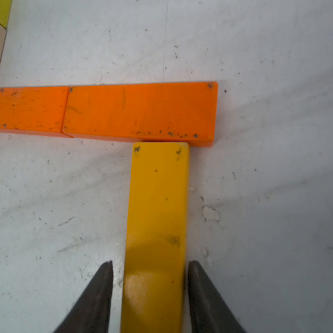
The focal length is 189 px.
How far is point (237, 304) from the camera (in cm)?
8.7
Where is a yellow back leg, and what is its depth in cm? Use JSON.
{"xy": [158, 200], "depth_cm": 8.5}
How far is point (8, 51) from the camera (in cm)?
14.9
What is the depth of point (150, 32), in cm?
11.4
